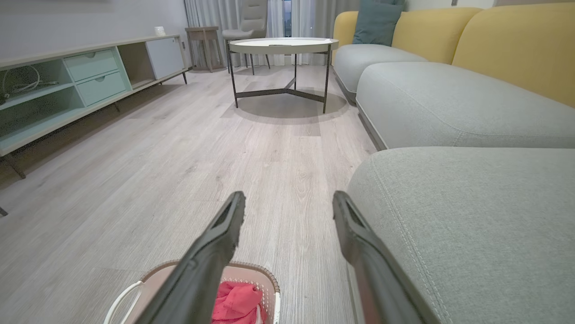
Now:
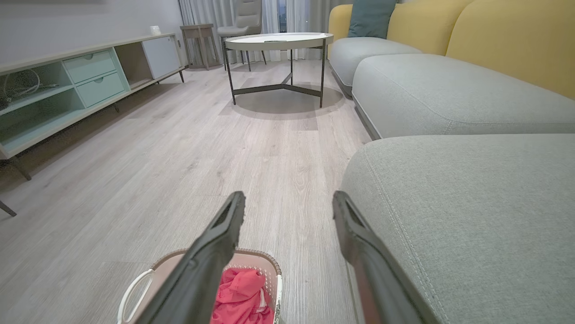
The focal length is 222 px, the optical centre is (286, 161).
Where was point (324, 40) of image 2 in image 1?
[329, 46]
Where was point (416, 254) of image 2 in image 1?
[433, 281]
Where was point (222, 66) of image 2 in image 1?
[225, 69]
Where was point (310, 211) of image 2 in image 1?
[311, 221]
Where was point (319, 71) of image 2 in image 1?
[323, 76]
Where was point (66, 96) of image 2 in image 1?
[66, 94]
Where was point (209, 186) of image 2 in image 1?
[207, 190]
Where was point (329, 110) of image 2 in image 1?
[333, 116]
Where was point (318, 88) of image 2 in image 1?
[321, 94]
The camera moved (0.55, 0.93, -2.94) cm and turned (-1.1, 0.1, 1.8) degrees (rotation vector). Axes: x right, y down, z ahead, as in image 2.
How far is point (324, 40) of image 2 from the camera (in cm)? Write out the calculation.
Match in image 1: (329, 46)
Lens distortion: small
Without the rotation = (329, 46) rotated by (1.1, -0.1, -1.8) degrees = (325, 39)
Shift in x = 325 - 324 = 1 px, too small to triangulate
Estimated depth ≈ 149.5 cm
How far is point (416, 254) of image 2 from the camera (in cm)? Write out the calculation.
Match in image 1: (433, 281)
Lens distortion: small
Without the rotation = (433, 281) rotated by (1.1, -0.1, -1.8) degrees = (435, 271)
Shift in x = 435 - 416 = 19 px
Pixels from centre = 435 - 286 = 149 px
Depth = (focal length × move right - pixels from centre × move ahead) / shift = (222 × 0.55 - 149 × (-2.94)) / 19 = (122.1 - (-438.06)) / 19 = 560.16 / 19 = 29.5 cm
